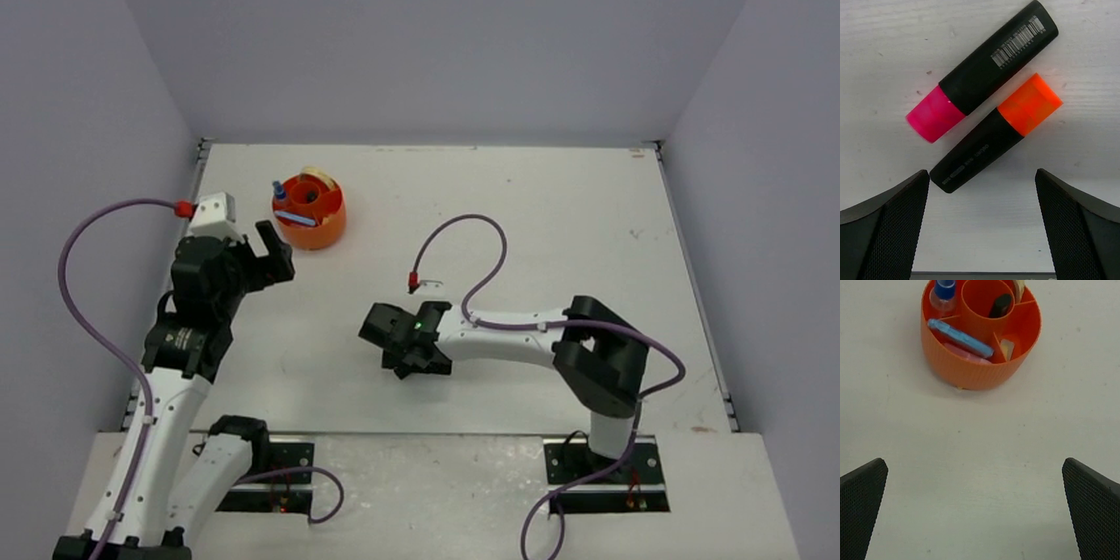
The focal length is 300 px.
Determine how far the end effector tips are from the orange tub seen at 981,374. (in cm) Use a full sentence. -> The separation between the fingertips and the orange tub seen at 981,374 measures 22.4 cm.
